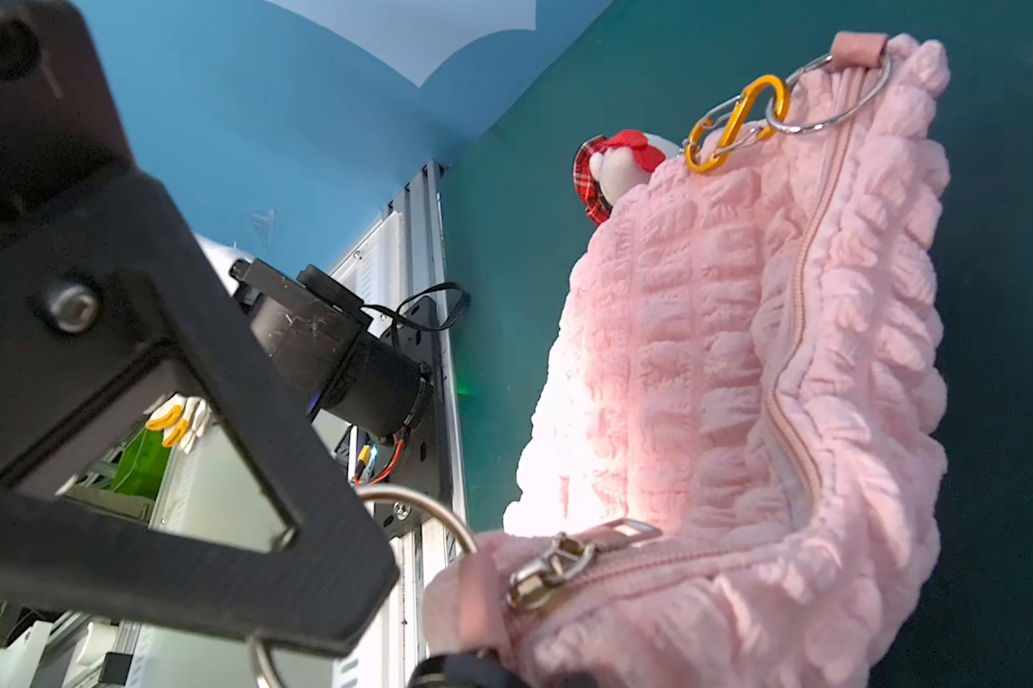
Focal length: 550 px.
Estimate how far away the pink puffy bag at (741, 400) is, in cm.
19.1
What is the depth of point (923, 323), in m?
0.156
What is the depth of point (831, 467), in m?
0.133
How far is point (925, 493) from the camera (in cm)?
13.7
